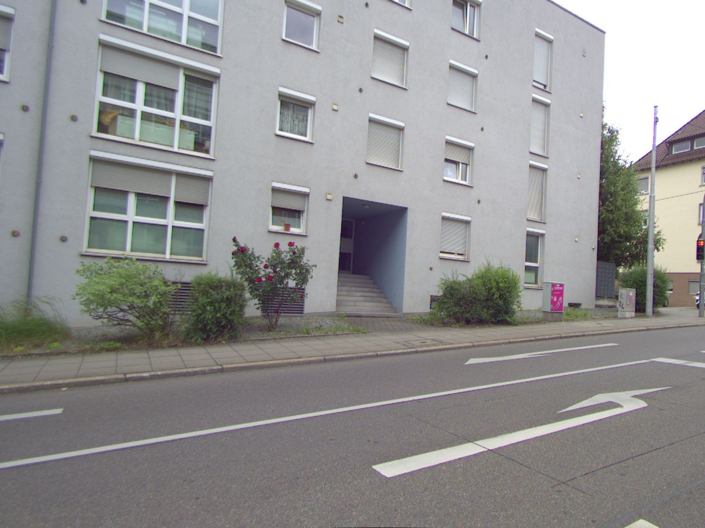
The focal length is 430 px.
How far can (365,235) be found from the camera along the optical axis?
17327 millimetres

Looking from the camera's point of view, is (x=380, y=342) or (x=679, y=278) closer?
(x=380, y=342)

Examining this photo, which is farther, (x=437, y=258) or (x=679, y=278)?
(x=679, y=278)

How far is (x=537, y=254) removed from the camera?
59.7ft

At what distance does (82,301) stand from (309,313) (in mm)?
5822

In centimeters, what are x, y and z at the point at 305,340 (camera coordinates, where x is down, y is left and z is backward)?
(160, 101, -945)

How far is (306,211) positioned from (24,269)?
6.86 metres

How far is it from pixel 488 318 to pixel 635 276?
9.09 meters

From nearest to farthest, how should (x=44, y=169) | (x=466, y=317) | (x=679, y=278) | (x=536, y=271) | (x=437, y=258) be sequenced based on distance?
(x=44, y=169) → (x=466, y=317) → (x=437, y=258) → (x=536, y=271) → (x=679, y=278)

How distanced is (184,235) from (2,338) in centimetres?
456

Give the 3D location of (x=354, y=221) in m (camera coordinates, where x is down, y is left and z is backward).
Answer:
(-1.71, -0.09, -18.33)

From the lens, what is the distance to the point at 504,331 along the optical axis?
11.3m

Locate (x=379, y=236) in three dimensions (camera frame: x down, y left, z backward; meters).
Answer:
(-0.98, -1.03, -16.35)

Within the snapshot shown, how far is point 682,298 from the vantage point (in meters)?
32.9

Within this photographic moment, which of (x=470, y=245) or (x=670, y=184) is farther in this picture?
(x=670, y=184)

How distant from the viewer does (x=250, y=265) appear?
11.4 meters

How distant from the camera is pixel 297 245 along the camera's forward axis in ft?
42.9

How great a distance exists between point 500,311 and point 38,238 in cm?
1224

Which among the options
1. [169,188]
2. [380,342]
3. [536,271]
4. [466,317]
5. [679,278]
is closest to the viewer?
[380,342]

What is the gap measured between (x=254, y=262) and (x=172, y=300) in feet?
9.85

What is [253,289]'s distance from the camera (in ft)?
35.2

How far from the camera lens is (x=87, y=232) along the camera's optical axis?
36.2ft

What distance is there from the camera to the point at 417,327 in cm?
1159
